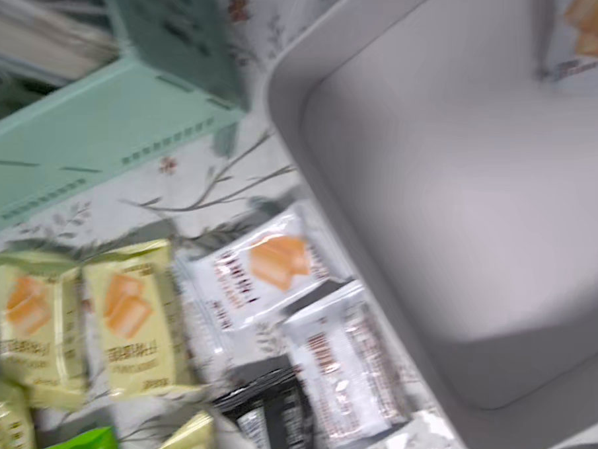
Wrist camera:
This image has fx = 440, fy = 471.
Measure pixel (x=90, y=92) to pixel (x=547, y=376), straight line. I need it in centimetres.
around 23.0cm
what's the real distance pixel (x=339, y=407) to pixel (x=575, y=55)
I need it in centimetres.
around 19.2cm
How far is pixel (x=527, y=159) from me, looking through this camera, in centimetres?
around 20.1cm
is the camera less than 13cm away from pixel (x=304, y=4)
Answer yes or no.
no
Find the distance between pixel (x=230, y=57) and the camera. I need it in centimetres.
around 25.0cm
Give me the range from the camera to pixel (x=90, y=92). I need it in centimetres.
around 18.2cm
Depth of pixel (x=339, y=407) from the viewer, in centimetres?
around 22.8cm
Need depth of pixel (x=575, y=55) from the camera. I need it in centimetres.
around 17.6cm
